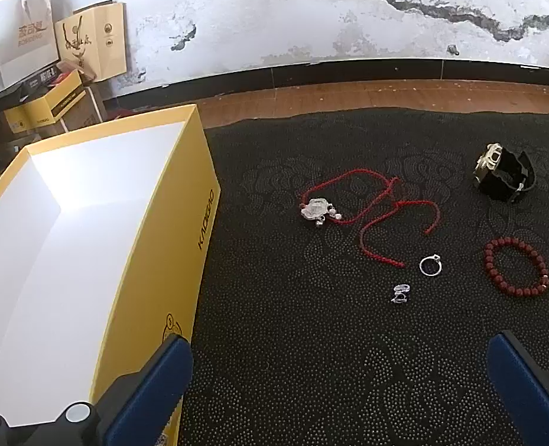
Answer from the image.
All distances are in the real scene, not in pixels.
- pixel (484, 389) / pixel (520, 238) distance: 16 cm.
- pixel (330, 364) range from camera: 24 cm.
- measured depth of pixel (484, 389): 20 cm.
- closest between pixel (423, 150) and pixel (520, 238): Pixel (520, 238).
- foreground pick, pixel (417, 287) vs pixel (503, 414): Pixel (503, 414).
